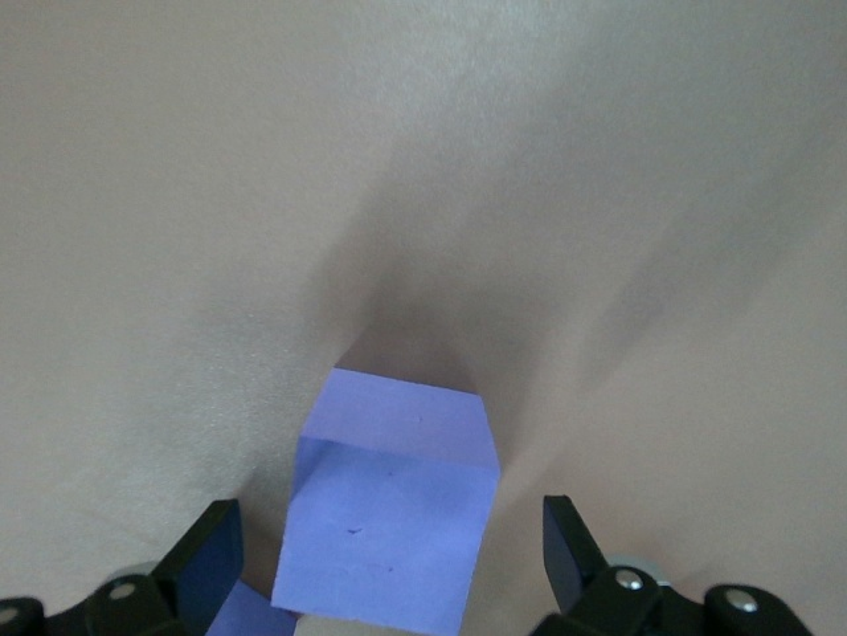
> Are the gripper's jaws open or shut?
Open
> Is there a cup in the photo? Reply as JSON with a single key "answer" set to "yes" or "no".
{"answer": "no"}
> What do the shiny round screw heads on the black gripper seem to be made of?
Metal
